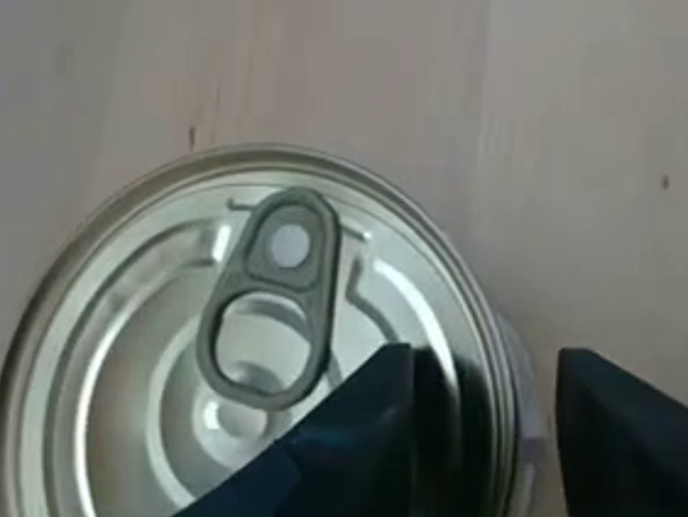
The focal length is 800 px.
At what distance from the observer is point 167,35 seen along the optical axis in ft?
0.589

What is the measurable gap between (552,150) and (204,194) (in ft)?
0.212

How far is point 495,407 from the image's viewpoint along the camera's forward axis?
0.328 feet

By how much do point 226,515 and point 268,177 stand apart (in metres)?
0.059

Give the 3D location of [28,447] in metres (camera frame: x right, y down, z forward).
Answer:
(-0.045, 0.027, 0.116)

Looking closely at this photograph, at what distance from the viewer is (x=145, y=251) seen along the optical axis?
116 millimetres

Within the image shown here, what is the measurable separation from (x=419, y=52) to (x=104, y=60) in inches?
2.99

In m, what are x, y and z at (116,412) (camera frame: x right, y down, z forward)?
(-0.032, 0.022, 0.115)

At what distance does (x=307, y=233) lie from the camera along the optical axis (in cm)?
10.8

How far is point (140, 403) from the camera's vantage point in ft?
0.377

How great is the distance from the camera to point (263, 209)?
11.1cm

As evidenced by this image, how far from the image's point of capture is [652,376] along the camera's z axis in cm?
12.8

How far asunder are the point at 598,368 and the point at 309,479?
44 mm

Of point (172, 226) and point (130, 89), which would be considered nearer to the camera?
point (172, 226)

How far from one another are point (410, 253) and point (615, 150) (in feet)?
0.177

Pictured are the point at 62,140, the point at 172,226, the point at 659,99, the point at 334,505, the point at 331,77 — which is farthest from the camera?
the point at 62,140

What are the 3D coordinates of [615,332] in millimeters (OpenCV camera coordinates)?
(46, 12, 132)

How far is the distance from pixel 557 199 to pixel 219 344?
0.218ft

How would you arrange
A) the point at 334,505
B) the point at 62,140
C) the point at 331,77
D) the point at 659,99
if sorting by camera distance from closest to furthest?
the point at 334,505
the point at 659,99
the point at 331,77
the point at 62,140

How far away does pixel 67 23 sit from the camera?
0.628ft

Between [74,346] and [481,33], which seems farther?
[481,33]

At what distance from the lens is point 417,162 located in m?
0.151

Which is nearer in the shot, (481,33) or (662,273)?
(662,273)
